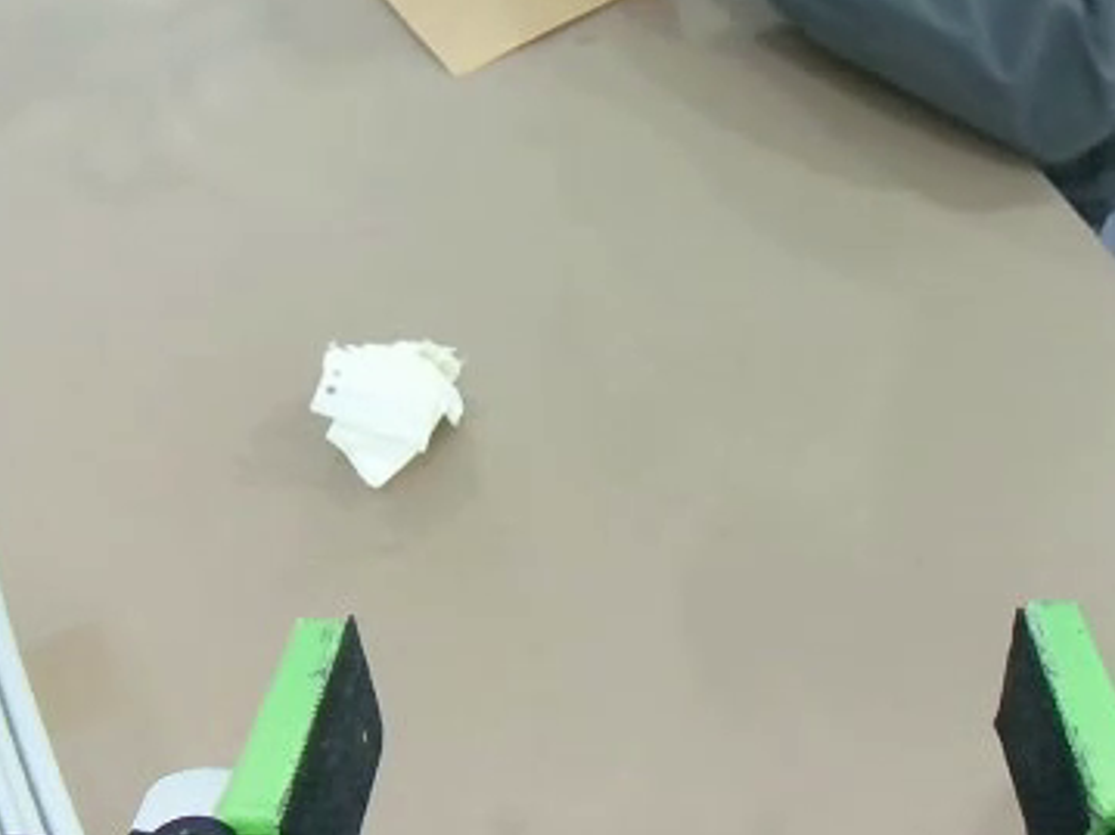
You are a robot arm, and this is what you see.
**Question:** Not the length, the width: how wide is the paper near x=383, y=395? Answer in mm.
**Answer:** 67mm

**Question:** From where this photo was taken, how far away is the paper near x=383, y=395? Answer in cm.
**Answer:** 48.2cm

